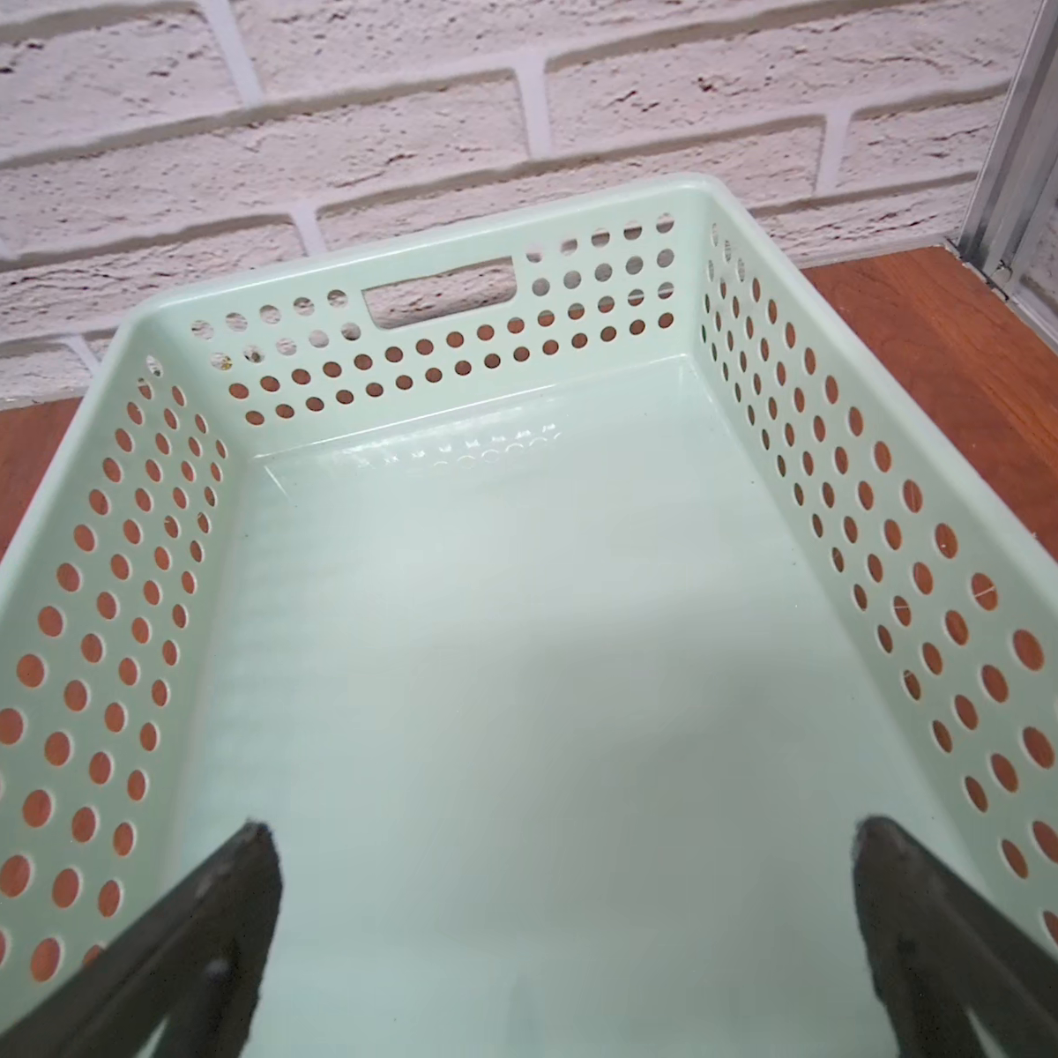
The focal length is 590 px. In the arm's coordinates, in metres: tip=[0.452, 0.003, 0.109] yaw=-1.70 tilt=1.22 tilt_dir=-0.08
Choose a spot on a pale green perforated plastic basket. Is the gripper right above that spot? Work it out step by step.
Pale green perforated plastic basket: pixel (562, 600)
Spot straight below the gripper: (630, 968)
Error right in the image ≈ -0.021 m
Error up in the image ≈ 0.112 m
Image right, in the arm's axes = (cos(yaw), sin(yaw)) = (cos(-1.70), sin(-1.70)) = (-0.129, -0.992)
Image up, in the arm's axes = (-sin(yaw), cos(yaw)) = (0.992, -0.129)
Move = error right * image right + error up * image up = -0.021 * (-0.129, -0.992) + 0.112 * (0.992, -0.129) = (0.114, 0.006) m
Target = tip + move = (0.452, 0.003) + (0.114, 0.006) = (0.566, 0.009) m
Distance to move = sqrt(0.114^2 + 0.006^2) = 0.114 m
Lined up (within 0.02 m)? 0.114 >= 0.02, so no
